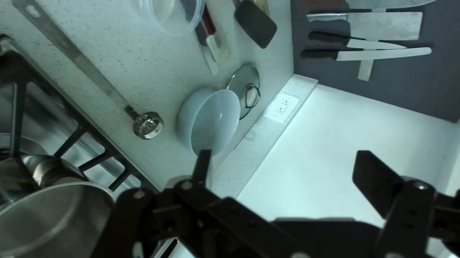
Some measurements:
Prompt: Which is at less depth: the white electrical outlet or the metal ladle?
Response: metal ladle

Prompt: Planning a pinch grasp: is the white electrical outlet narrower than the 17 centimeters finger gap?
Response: Yes

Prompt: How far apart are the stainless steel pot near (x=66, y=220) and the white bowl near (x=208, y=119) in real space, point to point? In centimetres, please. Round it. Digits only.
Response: 39

